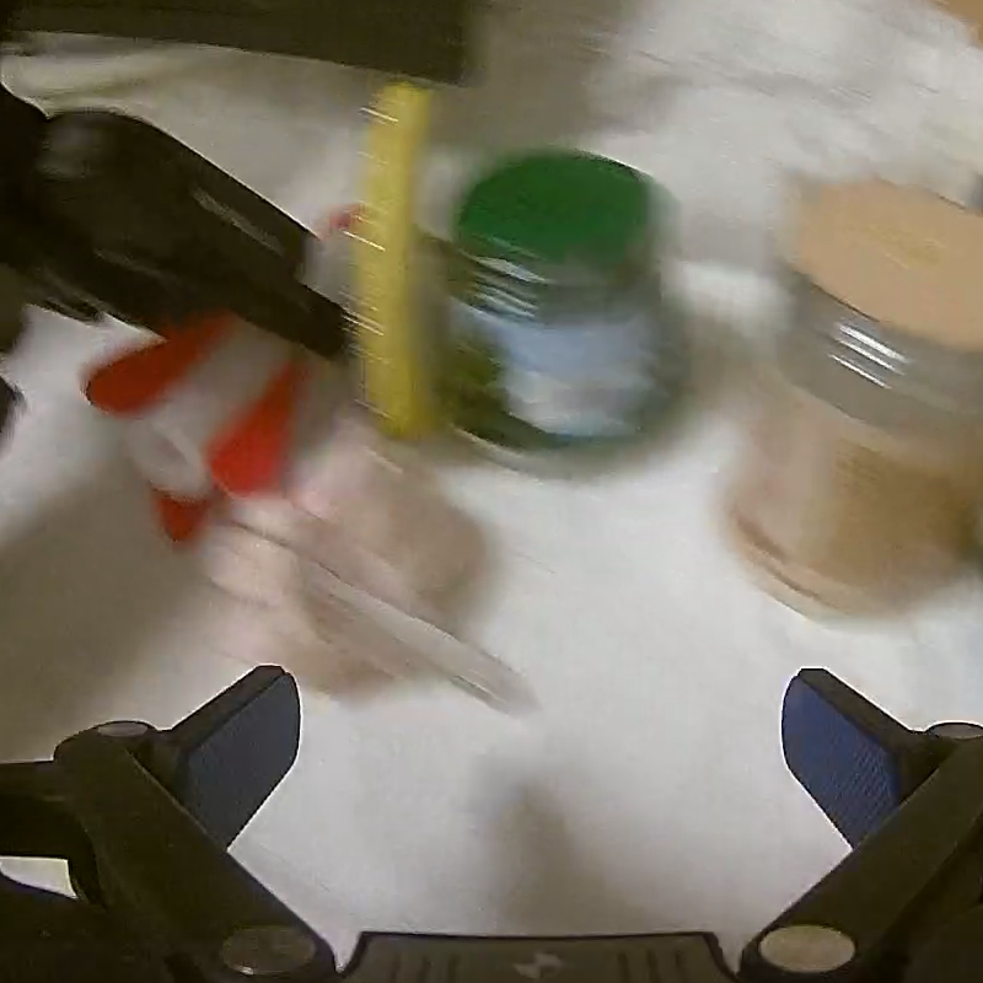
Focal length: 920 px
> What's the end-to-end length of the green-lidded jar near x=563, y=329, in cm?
9.4 centimeters.
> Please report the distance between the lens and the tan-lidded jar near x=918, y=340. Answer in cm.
18.9 centimeters.
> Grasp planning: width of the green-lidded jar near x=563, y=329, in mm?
67 millimeters.
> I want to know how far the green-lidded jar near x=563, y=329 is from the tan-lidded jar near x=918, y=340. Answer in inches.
4.0 inches.
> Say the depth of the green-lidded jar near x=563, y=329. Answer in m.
0.256 meters.
